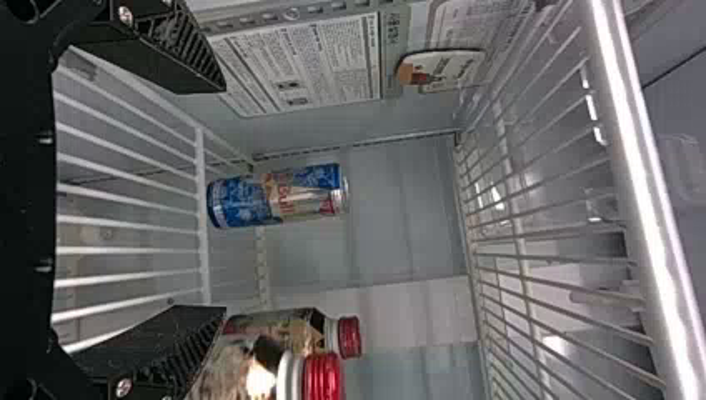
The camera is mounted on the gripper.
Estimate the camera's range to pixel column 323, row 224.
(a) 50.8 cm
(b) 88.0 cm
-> a
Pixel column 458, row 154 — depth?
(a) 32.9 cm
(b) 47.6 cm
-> b
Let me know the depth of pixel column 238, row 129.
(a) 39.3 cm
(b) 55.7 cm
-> a
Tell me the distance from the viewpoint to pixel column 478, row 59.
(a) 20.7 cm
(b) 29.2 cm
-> b
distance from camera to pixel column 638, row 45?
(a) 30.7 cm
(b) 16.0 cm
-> a
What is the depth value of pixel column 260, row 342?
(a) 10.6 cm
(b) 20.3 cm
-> b
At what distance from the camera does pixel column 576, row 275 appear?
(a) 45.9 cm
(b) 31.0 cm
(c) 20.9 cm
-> a
